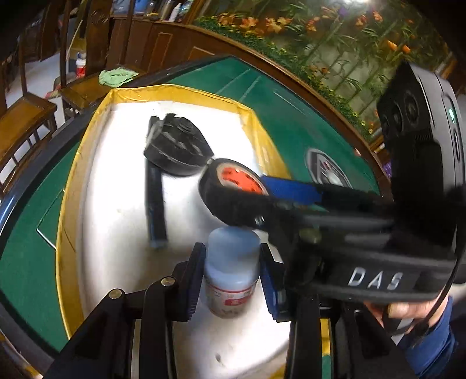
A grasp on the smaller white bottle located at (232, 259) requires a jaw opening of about 3 cm.
